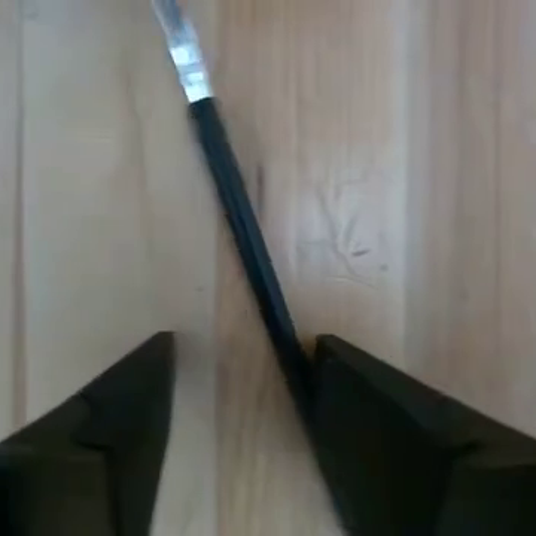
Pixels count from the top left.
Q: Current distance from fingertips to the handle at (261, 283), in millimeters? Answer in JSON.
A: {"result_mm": 16}
